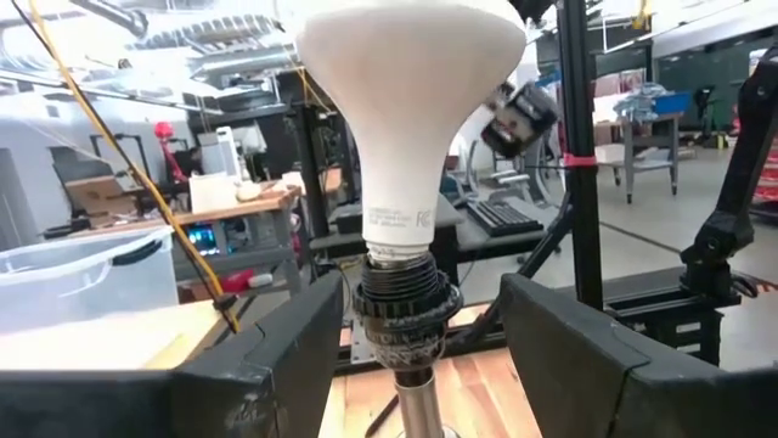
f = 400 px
For the fingers to line up with the lightbulb @ (409, 60), the hand should shift 0.4 cm left.
For the fingertips to be even with the lightbulb @ (409, 60), the arm must advance 5.2 cm.
